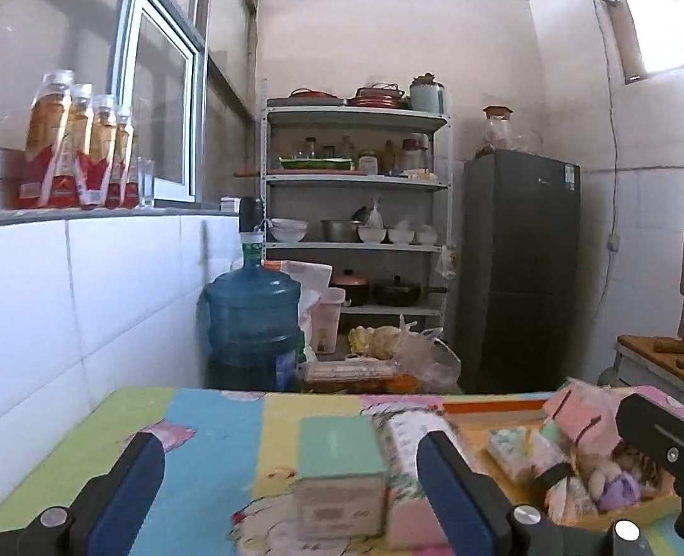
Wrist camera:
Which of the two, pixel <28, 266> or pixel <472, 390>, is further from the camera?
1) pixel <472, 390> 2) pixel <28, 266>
1)
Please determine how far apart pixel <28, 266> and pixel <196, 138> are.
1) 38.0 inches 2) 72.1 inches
1)
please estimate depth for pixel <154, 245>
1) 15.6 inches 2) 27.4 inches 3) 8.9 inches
2)
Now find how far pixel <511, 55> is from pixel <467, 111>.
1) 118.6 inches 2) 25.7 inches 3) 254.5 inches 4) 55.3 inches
2)
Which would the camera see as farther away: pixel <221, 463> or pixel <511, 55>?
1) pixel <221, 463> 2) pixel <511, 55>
2)
